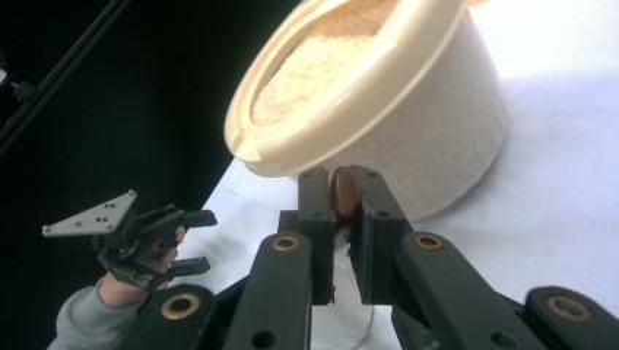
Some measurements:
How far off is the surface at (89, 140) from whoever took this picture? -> approx. 101 cm
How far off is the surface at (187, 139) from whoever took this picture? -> approx. 119 cm
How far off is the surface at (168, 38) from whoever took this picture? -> approx. 111 cm
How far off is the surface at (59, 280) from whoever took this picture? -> approx. 100 cm
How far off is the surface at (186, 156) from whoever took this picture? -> approx. 120 cm
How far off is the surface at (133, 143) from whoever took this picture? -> approx. 108 cm
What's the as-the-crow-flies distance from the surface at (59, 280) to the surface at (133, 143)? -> approx. 49 cm
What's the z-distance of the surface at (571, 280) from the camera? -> approx. 18 cm
